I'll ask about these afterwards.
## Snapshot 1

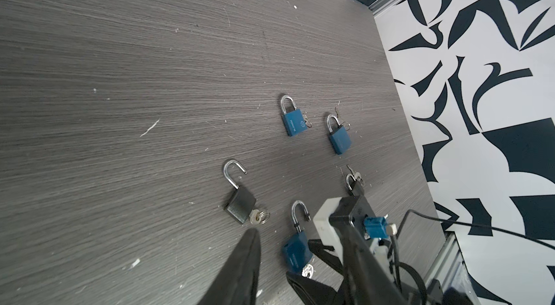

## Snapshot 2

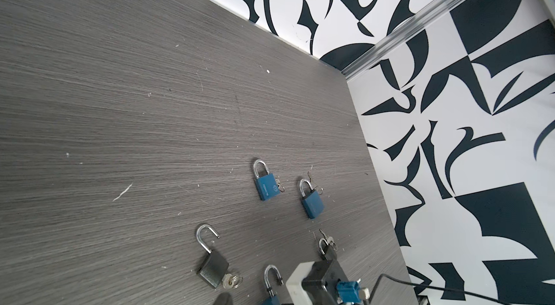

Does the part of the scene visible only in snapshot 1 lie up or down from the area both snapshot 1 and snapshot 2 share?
Down

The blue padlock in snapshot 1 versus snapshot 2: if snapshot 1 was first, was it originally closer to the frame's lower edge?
No

